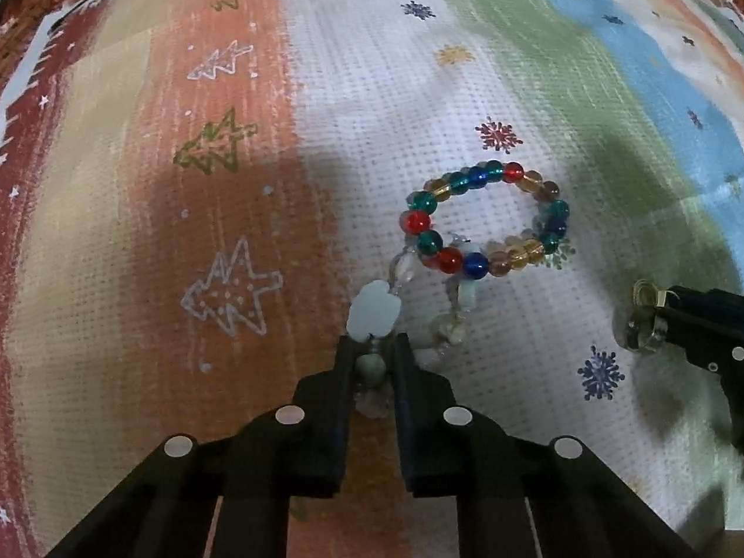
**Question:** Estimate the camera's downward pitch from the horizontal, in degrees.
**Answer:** 72

